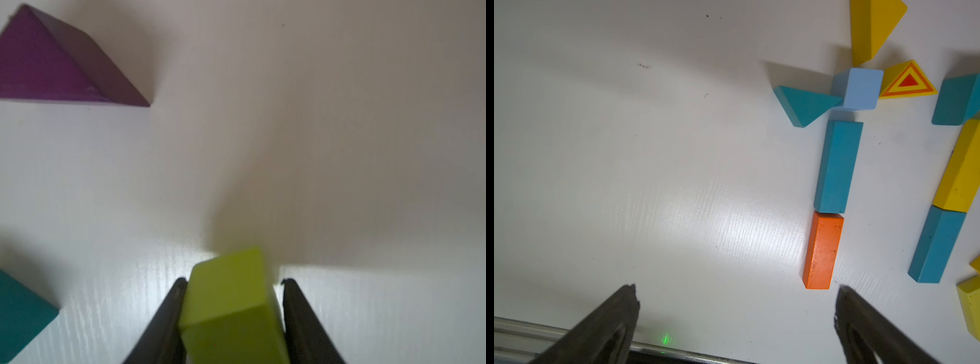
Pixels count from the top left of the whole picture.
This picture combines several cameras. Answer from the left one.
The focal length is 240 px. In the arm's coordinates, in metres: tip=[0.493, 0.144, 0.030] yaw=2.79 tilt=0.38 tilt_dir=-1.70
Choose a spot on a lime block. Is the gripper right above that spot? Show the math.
Lime block: pixel (230, 318)
Where the gripper would land: (233, 295)
Error right in the image ≈ 0.001 m
Error up in the image ≈ 0.010 m (measured parallel to the ground, though from here the point appears below the landing spot)
Image right, in the arm's axes = (cos(yaw), sin(yaw)) = (cos(2.79), sin(2.79)) = (-0.939, 0.344)
Image up, in the arm's axes = (-sin(yaw), cos(yaw)) = (-0.344, -0.939)
Move = error right × image right + error up × image up = 0.001 × (-0.939, 0.344) + 0.010 × (-0.344, -0.939) = (-0.004, -0.009) m
New position = tip + move = (0.493, 0.144) + (-0.004, -0.009) = (0.489, 0.135) m
Length of the move = √((-0.004)² + (-0.009)²) = 0.010 m
Lined up (within 0.02 m)? 0.010 < 0.02, so yes
